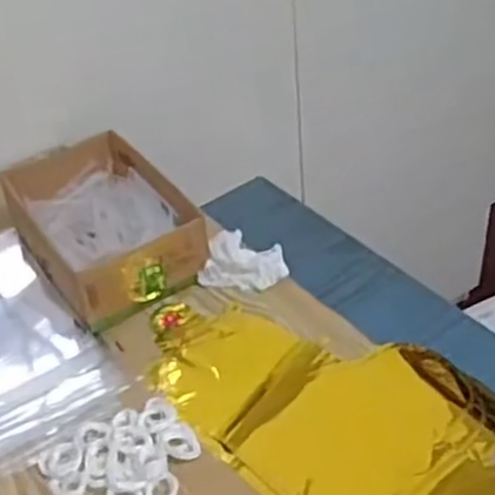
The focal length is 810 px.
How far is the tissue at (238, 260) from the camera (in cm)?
73.4
